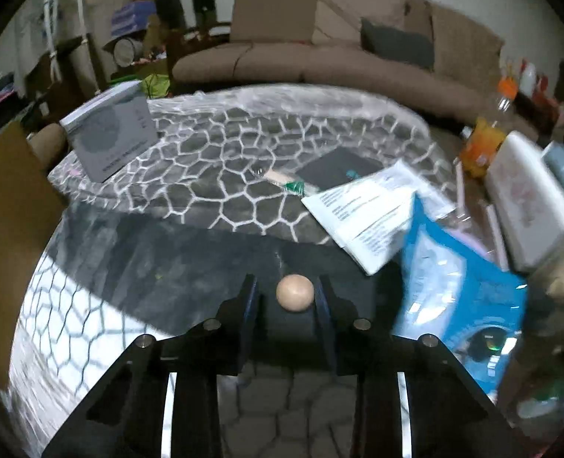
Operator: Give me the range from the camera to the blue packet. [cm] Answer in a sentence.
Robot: From the viewpoint of this photo, the blue packet is 11.4 cm away.
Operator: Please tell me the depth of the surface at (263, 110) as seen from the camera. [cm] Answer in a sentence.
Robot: Looking through the camera, the surface at (263, 110) is about 30.5 cm away.
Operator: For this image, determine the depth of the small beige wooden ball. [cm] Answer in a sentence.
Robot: The small beige wooden ball has a depth from the camera of 13.5 cm.
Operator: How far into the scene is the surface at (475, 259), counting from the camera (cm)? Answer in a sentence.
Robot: The estimated depth of the surface at (475, 259) from the camera is 11.9 cm.
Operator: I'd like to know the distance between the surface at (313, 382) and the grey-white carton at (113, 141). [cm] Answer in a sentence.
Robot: The vector from the surface at (313, 382) to the grey-white carton at (113, 141) has a length of 32.8 cm.
